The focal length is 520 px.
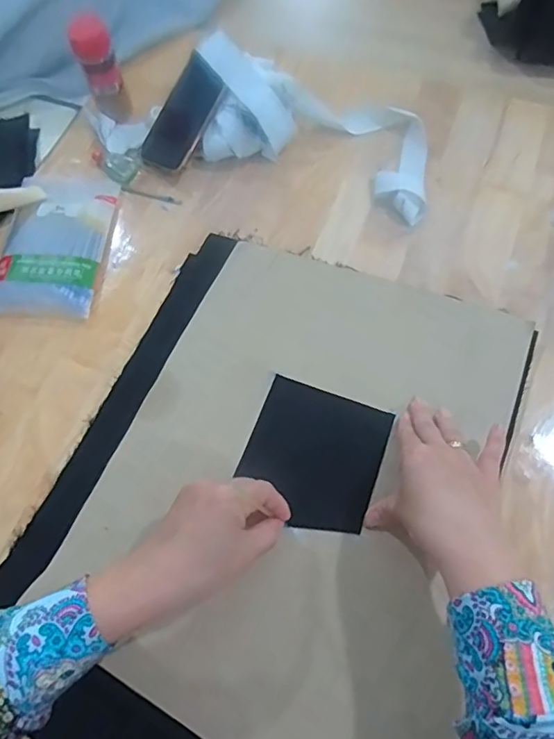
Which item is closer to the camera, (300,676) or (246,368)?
(300,676)

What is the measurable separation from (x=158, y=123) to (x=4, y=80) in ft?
0.727

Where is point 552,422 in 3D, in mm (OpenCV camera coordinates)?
(247, 48, 469)

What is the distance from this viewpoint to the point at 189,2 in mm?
702

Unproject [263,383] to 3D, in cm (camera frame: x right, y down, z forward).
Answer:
(-1.3, 1.3, 48.7)

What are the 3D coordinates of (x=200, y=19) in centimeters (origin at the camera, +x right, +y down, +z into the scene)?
(-10.4, -47.6, 71.2)

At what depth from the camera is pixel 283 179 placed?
1.943 feet

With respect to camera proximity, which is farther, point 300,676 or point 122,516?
point 122,516

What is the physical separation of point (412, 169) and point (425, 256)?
0.110m

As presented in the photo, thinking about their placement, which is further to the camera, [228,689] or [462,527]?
[228,689]

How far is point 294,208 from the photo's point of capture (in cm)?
57.7

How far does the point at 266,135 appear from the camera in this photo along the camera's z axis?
0.586 m

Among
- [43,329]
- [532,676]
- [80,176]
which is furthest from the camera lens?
[80,176]

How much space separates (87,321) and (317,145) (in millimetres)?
326

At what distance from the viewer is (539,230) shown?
550 millimetres

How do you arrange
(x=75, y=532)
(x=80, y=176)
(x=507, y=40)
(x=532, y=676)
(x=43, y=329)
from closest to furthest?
(x=532, y=676) → (x=75, y=532) → (x=43, y=329) → (x=80, y=176) → (x=507, y=40)

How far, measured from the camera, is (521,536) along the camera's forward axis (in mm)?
436

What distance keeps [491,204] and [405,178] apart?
9.8 centimetres

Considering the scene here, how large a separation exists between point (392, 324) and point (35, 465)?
0.360 meters

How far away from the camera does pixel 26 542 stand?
450 mm

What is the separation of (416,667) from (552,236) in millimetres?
434

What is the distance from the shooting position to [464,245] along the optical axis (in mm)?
545

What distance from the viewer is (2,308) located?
535mm
